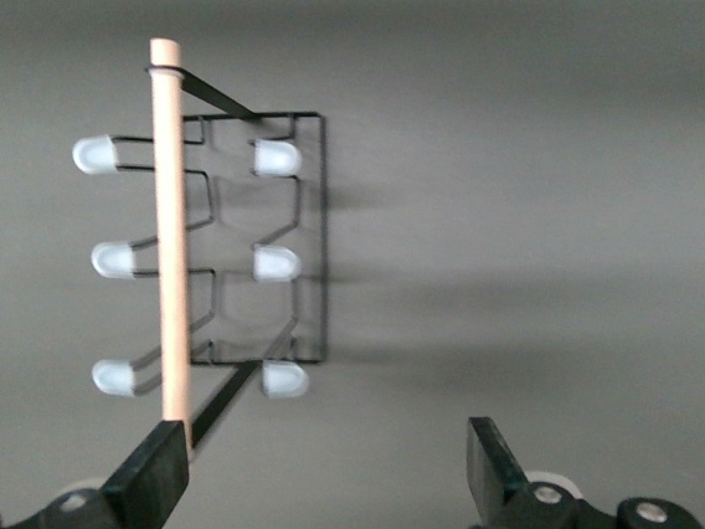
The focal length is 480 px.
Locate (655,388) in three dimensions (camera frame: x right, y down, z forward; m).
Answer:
(0.282, 0.115, 0.439)

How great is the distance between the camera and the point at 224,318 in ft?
1.486

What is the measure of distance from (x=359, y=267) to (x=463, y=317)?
0.106m

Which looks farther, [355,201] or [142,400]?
[142,400]

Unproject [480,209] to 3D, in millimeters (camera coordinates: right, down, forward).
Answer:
(115, -49, 429)

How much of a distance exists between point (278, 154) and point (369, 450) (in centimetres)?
30.5

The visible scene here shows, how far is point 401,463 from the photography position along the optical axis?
1.511 ft

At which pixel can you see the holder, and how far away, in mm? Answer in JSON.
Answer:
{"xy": [278, 263], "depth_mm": 289}

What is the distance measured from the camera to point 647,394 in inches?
17.33

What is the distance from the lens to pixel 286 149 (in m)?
0.290

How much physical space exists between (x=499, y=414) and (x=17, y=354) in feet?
1.536

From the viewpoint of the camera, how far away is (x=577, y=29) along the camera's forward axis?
0.407 metres

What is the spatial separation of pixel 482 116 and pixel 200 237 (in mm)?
276

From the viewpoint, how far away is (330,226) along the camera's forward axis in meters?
0.437

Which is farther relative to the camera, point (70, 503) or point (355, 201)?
point (355, 201)

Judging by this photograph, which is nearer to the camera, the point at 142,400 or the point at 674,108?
the point at 674,108

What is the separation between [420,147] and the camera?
1.395 ft

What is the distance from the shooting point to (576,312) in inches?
17.12
